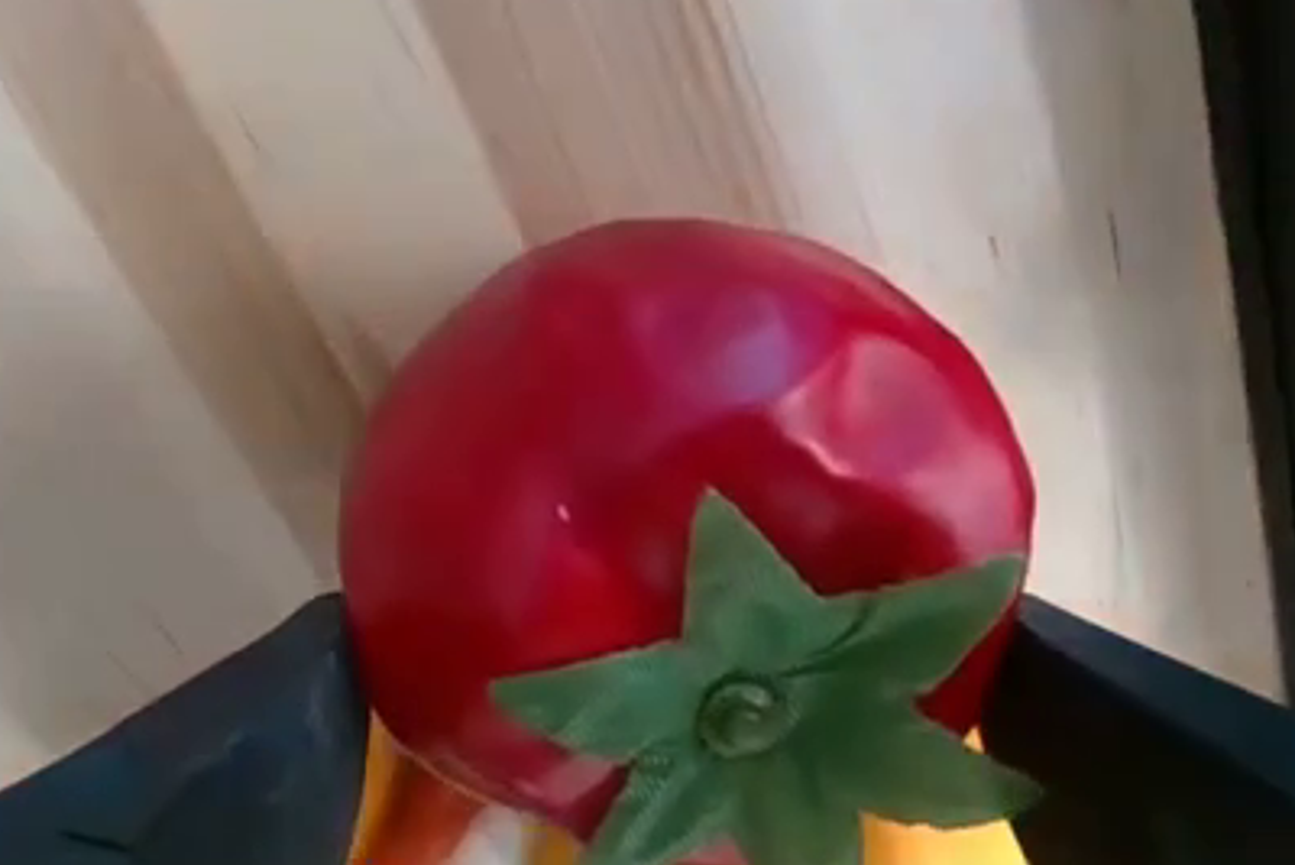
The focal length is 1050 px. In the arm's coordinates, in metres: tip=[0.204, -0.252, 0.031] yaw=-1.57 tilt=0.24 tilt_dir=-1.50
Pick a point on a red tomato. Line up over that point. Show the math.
Red tomato: pixel (691, 536)
Where the gripper would land: (692, 635)
Offset right in the image ≈ -0.008 m
Offset up in the image ≈ 0.022 m
Image right, in the arm's axes = (cos(yaw), sin(yaw)) = (cos(-1.57), sin(-1.57)) = (0.001, -1.000)
Image up, in the arm's axes = (-sin(yaw), cos(yaw)) = (1.000, 0.001)
Move = offset right × image right + offset up × image up = -0.008 × (0.001, -1.000) + 0.022 × (1.000, 0.001) = (0.022, 0.008) m
Goal = tip + move = (0.204, -0.252) + (0.022, 0.008) = (0.226, -0.244) m
Distance to move = √(0.022² + 0.008²) = 0.023 m
Lined up to begin with (within 0.02 m)? 0.023 ≥ 0.02, so no
